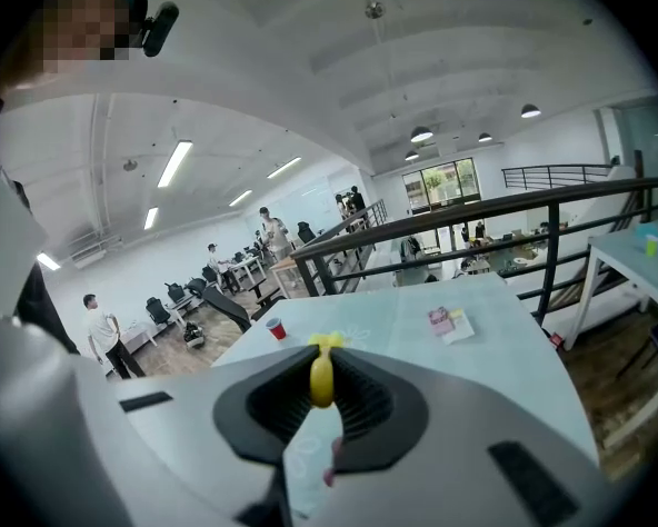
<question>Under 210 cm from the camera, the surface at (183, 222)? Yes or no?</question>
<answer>no</answer>
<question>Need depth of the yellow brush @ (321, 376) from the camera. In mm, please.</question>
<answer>85 mm</answer>
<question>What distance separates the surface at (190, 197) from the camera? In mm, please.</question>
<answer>4048 mm</answer>
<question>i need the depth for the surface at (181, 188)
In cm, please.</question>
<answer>339.7 cm</answer>
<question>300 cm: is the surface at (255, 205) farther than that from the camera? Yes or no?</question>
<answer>yes</answer>
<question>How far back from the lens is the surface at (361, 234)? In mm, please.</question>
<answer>869 mm</answer>
